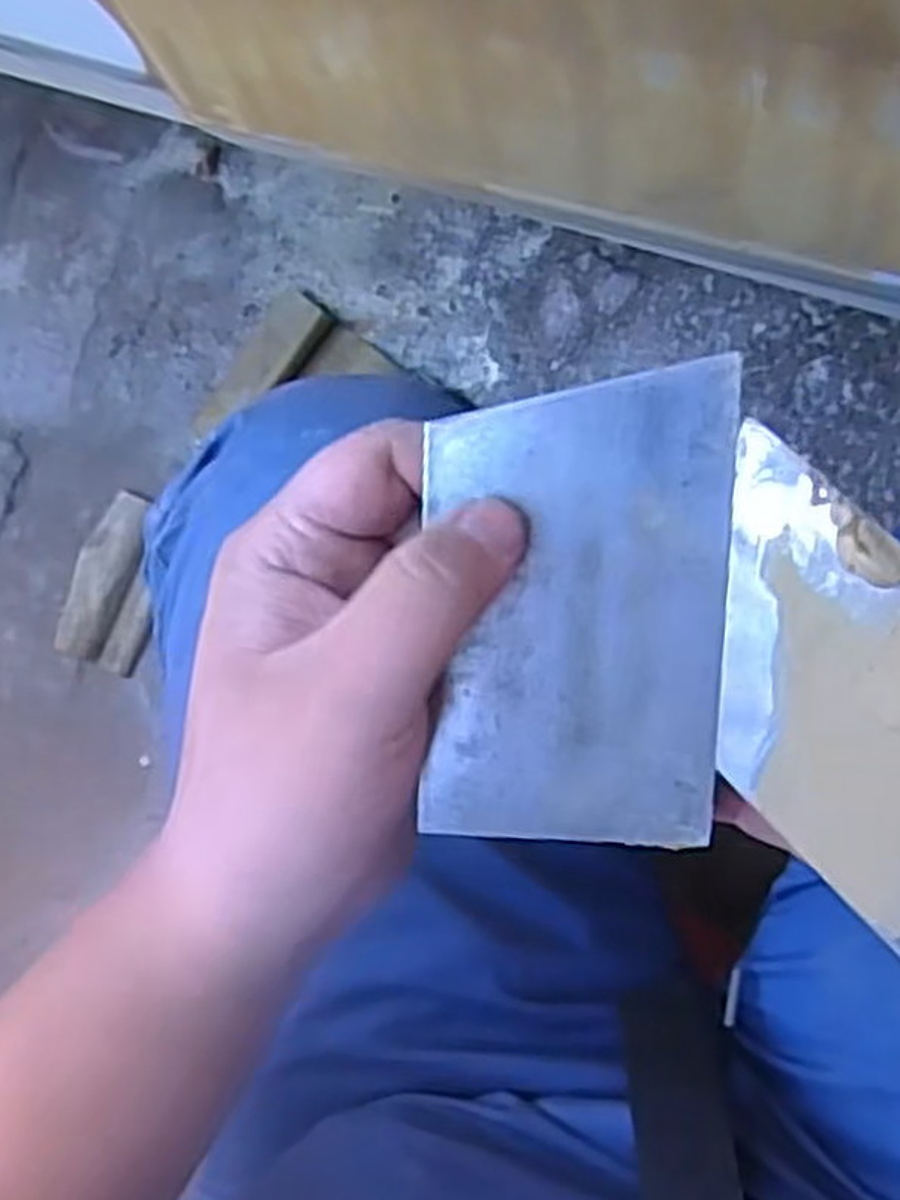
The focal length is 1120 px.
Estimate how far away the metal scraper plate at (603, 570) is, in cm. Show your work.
Endpoints: (584, 385), (581, 842)
Real size ≈ 11.2 cm
Size in the image = sqrt((584 - 581)^2 + (842 - 385)^2) = 457 px
Distance = focal length * real size / size in the image = 1120 * 11.2 / 457 = 27.4 cm
